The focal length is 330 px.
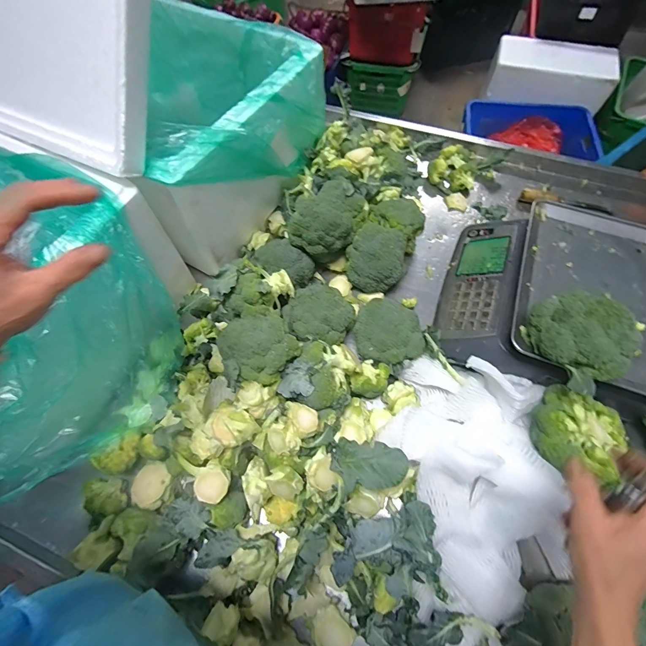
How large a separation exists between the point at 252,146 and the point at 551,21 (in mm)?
2023

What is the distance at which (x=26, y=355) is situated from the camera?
39.8cm

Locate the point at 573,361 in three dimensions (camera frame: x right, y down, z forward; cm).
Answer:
(33.5, 5.1, 44.6)

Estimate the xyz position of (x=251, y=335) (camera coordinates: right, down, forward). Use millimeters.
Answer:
(-103, 18, 482)

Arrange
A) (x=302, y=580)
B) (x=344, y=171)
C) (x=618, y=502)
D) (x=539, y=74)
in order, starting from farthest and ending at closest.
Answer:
(x=539, y=74), (x=344, y=171), (x=302, y=580), (x=618, y=502)

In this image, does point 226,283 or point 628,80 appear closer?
point 226,283

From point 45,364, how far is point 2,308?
9.15 inches

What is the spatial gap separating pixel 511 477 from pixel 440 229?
51.0 cm

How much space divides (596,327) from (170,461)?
0.608 m

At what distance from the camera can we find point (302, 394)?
49.8cm

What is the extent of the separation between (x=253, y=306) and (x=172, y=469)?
269mm

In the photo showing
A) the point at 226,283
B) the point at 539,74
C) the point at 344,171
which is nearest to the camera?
the point at 226,283

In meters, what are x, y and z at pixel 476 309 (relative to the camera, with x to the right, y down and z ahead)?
(0.272, -0.024, 0.589)

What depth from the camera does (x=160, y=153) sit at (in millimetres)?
466

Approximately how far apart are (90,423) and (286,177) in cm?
56.2

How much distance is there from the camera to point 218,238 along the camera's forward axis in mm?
623

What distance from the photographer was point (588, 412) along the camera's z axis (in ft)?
1.593

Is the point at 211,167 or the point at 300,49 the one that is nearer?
the point at 211,167

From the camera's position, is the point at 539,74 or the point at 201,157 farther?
the point at 539,74

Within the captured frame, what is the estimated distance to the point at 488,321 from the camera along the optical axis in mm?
565

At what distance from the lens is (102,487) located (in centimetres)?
48.8

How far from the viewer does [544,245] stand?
594 mm

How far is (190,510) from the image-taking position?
48.7 cm
